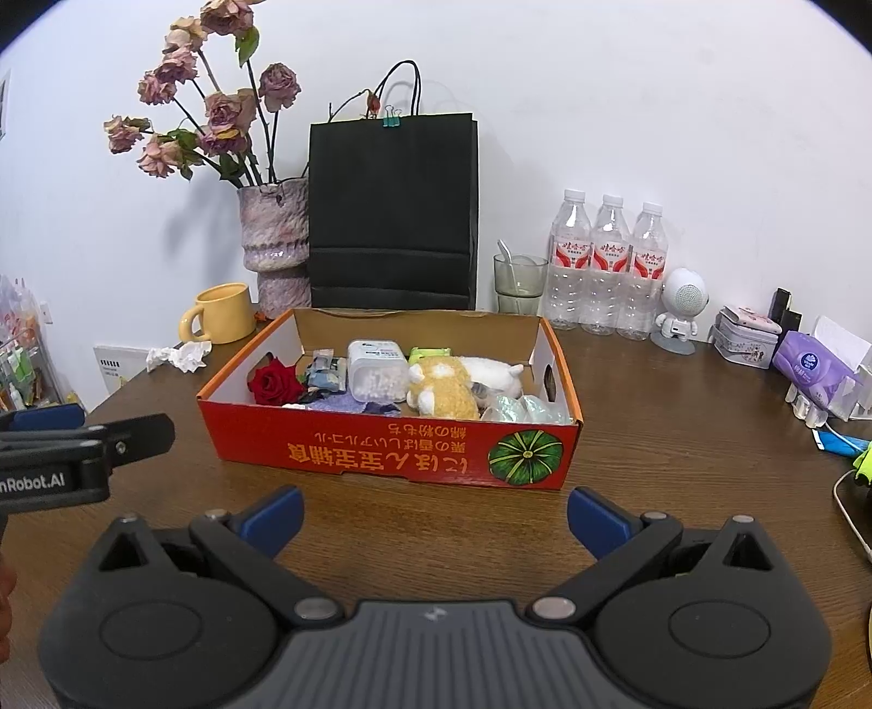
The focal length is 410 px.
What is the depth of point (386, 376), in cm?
42.3
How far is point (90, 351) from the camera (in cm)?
100.6
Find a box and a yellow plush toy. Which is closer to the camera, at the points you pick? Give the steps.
Box: at (419, 449), depth ≈ 31.4 cm
Yellow plush toy: at (440, 382), depth ≈ 37.6 cm
Comparison: 31.4 < 37.6
Closer to the camera: box
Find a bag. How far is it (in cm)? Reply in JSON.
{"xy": [392, 195], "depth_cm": 52.1}
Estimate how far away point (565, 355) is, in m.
0.553
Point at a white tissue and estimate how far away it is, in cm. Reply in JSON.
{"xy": [189, 355], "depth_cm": 51.8}
